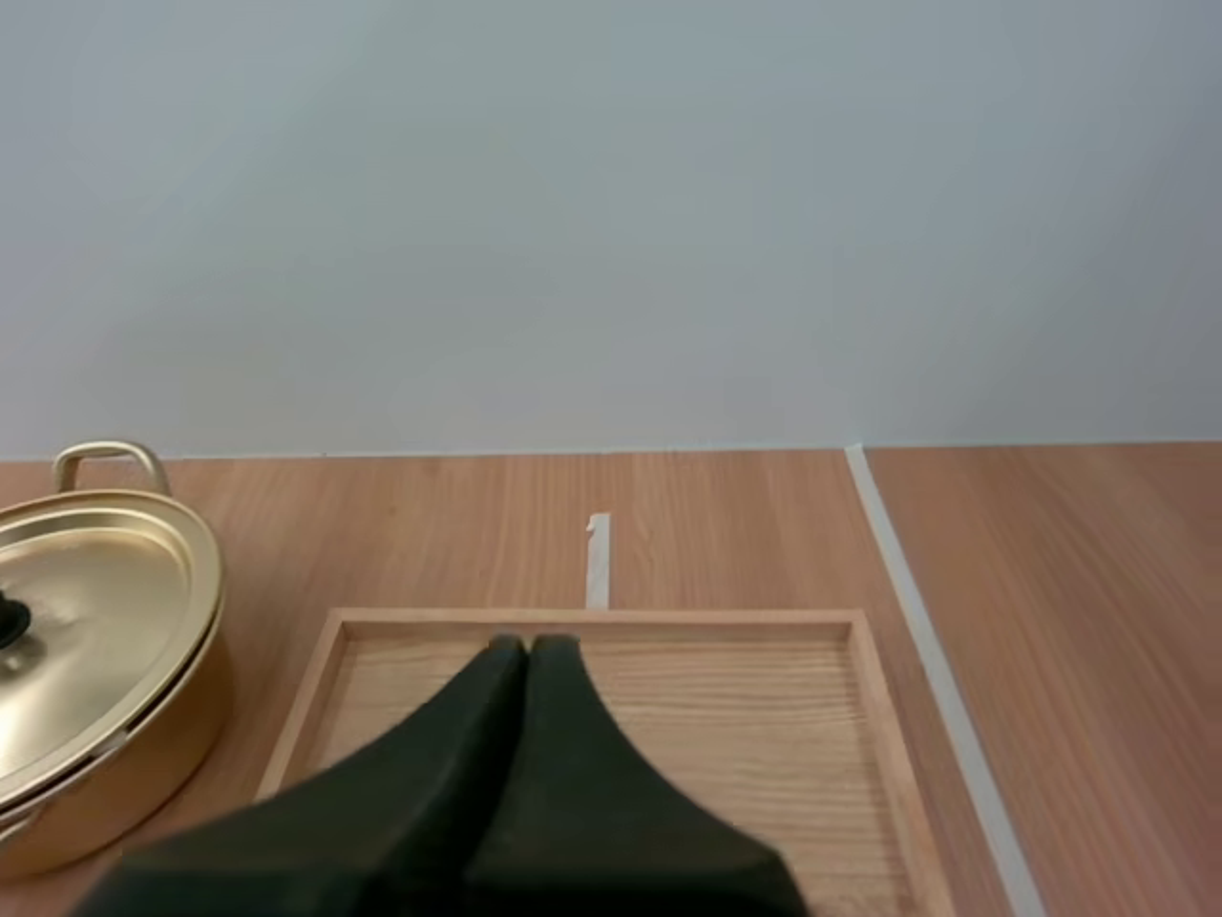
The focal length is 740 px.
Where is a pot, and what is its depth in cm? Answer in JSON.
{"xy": [117, 682], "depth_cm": 27.8}
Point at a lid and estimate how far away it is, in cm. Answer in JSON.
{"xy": [111, 572], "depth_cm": 31.9}
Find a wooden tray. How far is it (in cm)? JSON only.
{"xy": [760, 711], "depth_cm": 33.3}
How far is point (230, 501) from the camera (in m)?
0.46
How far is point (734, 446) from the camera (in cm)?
48.6
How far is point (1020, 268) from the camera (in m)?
0.41
